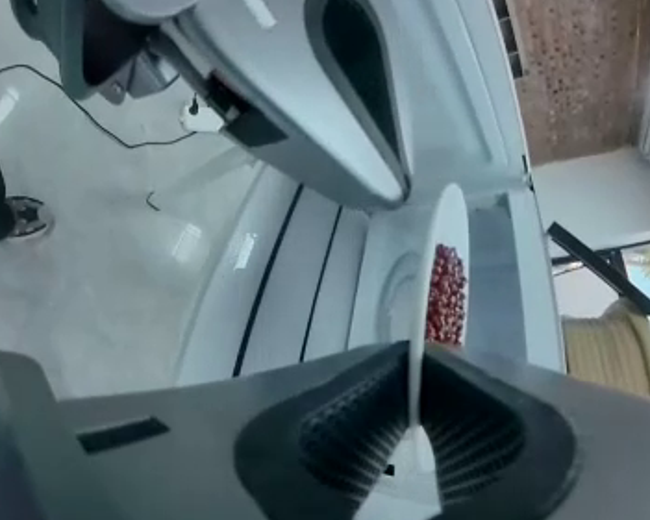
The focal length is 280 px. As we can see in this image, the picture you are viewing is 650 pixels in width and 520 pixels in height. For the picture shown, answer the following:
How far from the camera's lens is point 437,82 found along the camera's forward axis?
0.19 meters

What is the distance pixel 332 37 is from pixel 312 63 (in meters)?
0.04

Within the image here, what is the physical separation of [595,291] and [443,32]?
3115mm

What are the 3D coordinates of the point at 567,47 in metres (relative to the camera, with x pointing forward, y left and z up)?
(1.221, -1.818, 1.665)

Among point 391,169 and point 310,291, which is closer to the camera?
point 391,169

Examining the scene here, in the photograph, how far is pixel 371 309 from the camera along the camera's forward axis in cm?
37.0

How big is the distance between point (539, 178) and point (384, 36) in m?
3.38

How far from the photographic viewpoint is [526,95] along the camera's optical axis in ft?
5.76

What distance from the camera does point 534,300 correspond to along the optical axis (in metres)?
0.22

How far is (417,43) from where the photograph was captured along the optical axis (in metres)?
0.17

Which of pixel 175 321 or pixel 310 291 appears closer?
pixel 310 291

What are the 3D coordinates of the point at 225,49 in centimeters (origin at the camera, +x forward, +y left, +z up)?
(5.7, 2.7, 4.7)

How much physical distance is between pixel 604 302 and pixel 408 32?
3128mm

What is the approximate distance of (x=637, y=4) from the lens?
618mm

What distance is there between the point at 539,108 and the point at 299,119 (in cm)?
292.8

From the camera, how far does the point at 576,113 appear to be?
1.68m

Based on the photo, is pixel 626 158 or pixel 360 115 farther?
pixel 626 158

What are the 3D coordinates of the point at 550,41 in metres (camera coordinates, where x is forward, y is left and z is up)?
(1.255, -1.658, 1.690)

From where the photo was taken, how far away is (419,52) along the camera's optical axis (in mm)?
171

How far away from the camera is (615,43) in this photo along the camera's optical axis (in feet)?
3.17

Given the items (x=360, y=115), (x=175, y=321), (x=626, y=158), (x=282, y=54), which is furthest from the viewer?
(x=626, y=158)

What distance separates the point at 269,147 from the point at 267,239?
23.4cm

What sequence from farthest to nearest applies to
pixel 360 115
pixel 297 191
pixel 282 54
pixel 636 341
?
1. pixel 297 191
2. pixel 636 341
3. pixel 360 115
4. pixel 282 54
